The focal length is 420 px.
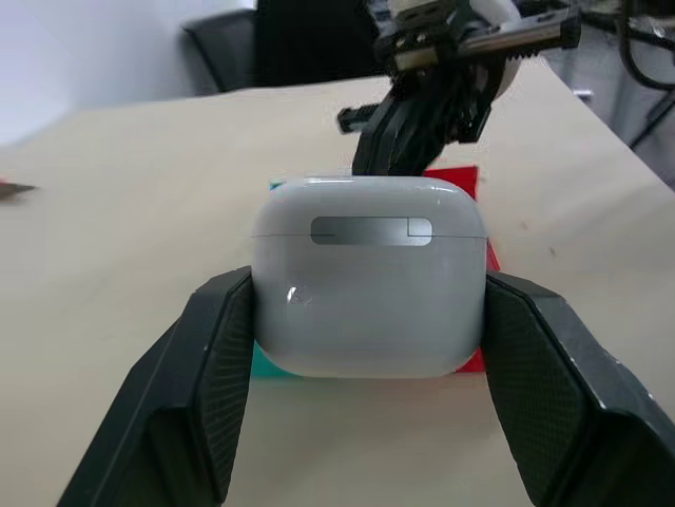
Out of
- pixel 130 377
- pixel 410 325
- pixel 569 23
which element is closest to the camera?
pixel 130 377

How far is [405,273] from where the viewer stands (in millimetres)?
87

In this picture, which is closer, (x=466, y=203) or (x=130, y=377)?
(x=130, y=377)

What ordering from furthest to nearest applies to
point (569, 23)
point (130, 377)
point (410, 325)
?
point (569, 23) > point (410, 325) > point (130, 377)

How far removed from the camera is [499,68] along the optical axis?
0.613 ft

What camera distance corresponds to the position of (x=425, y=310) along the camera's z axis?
3.40 inches

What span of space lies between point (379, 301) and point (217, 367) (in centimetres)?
3.5

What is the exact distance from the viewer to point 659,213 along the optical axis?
0.289 meters

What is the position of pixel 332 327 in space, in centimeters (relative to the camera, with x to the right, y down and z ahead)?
(-0.1, 1.5, 8.8)

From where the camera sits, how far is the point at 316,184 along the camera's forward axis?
3.48 inches

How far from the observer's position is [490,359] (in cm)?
9.2

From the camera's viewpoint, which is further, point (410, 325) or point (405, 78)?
point (405, 78)

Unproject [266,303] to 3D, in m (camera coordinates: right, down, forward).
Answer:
(-0.015, 0.011, 0.091)

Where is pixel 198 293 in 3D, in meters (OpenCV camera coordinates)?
(-0.028, 0.008, 0.083)

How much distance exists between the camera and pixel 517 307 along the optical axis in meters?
0.080

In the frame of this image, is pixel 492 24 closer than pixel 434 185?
No

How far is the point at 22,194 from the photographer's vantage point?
1.651 ft

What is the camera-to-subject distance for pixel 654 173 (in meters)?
0.335

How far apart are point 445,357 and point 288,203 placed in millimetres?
46
